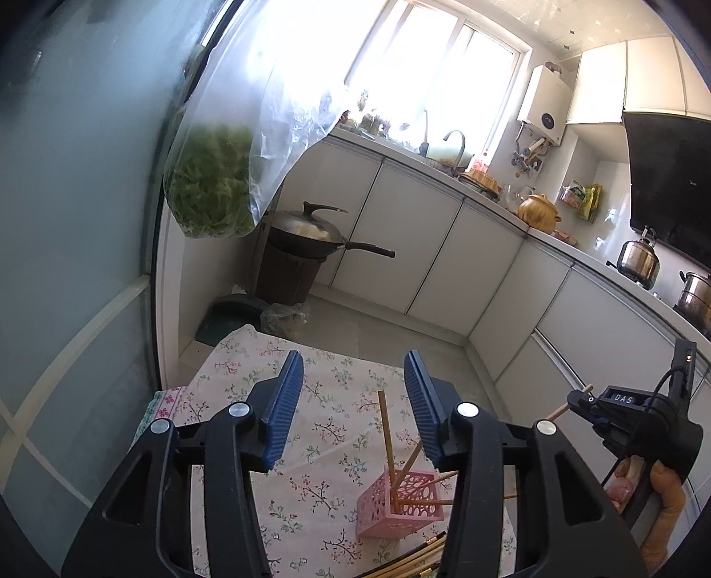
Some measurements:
Operator: Estimate the true distance between the lidded wok at pixel x=311, y=236 and the spot at pixel x=259, y=303. Measure in cm. Digits only.
Robot: 29.4
Operator: Where along the depth axis is the pink perforated holder at pixel x=400, y=503, counting from the camera? Measure in cm. Digits only.
Robot: 26.8
Operator: For this image, determine the depth of the lidded wok at pixel x=311, y=236. Measure in cm. Digits only.
Robot: 88.6
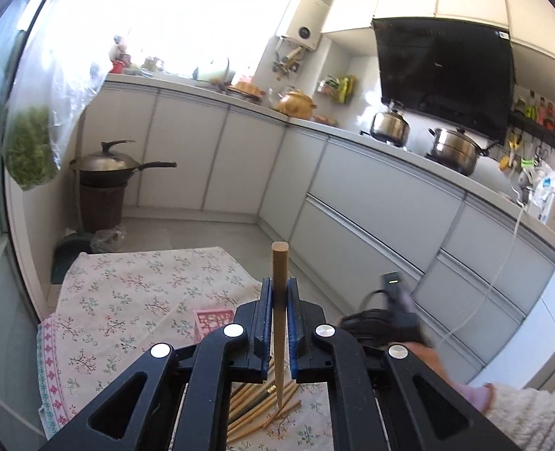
Operator: Estimate the true distance between the spot at pixel x=142, y=210 and the spot at pixel x=114, y=74. Measure in cm. Digits only.
Robot: 77.1
Operator: Where along the depth axis is the flowered cloth at pixel x=129, y=295, counting from the camera? Measure in cm. Digits only.
Robot: 42.7
Operator: For this image, determine the depth of the spot at pixel x=114, y=74. Measure in cm. Digits only.
Robot: 74.2
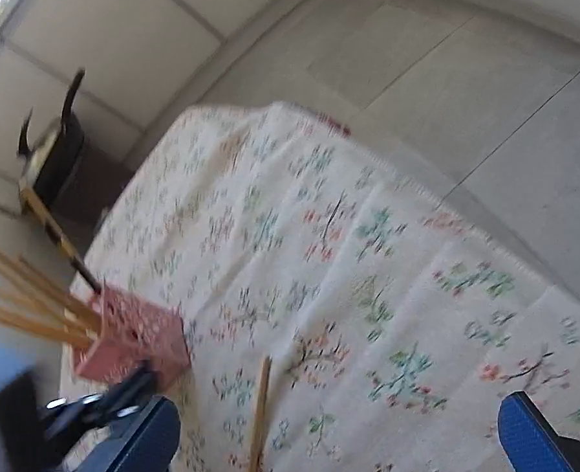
Operator: Estimate the true distance between the spot at pixel x=315, y=0 and the holder at pixel x=134, y=341. Measure in cm. Digits only.
Robot: 125.2
Operator: Where along the depth axis is the holder at pixel x=134, y=341, counting from the camera? Measure in cm. Digits only.
Robot: 33.5
Operator: For this image, determine the depth of the dark bin at pixel x=56, y=160. Measure in cm. Digits only.
Robot: 93.1
